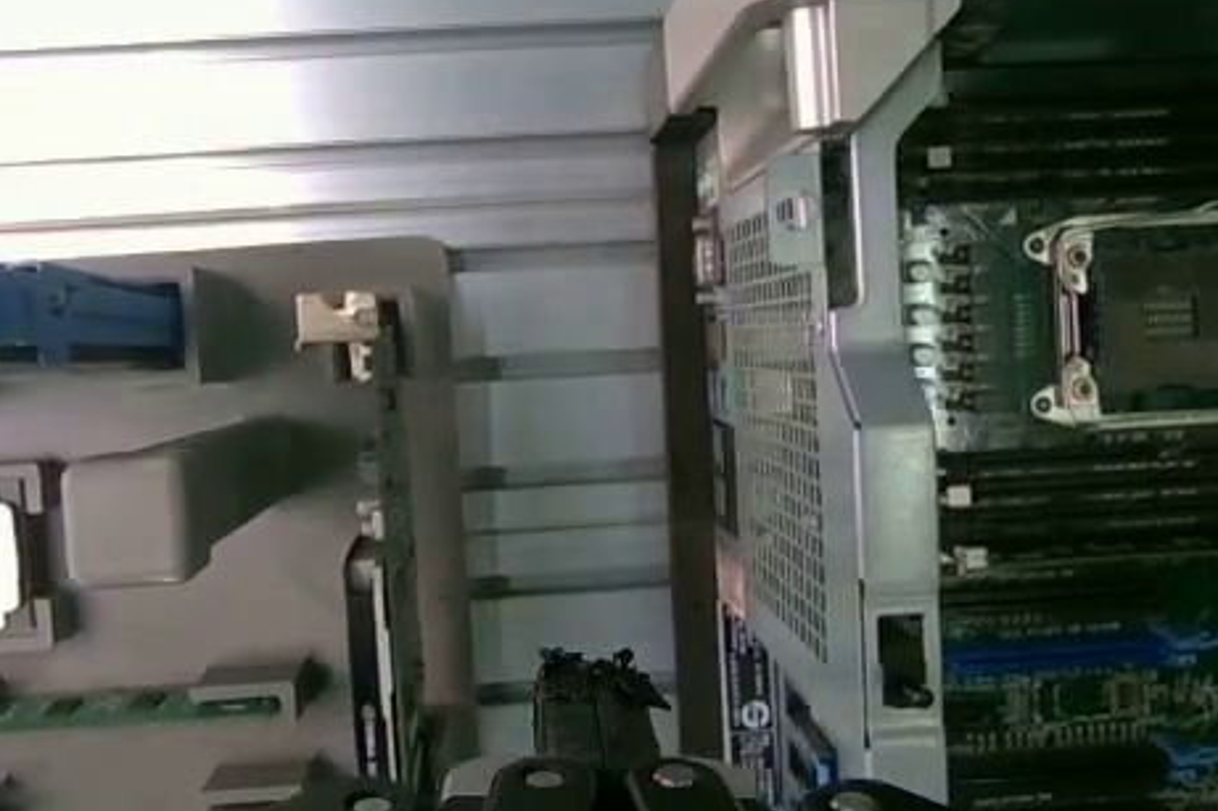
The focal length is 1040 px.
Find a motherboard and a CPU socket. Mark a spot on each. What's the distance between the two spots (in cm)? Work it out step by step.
Motherboard: pixel (1145, 254), depth ≈ 36.3 cm
CPU socket: pixel (1169, 299), depth ≈ 36.4 cm
Gap in the image plane ≈ 1.8 cm
Depth gap = 36.4 − 36.3 = 0.1 cm
Distance = √(gap in the image plane² + depth gap²) = √(1.8² + 0.1²) = 1.8 cm
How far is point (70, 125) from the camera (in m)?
0.373
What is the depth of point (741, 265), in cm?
30.9
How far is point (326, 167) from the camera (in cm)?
37.5
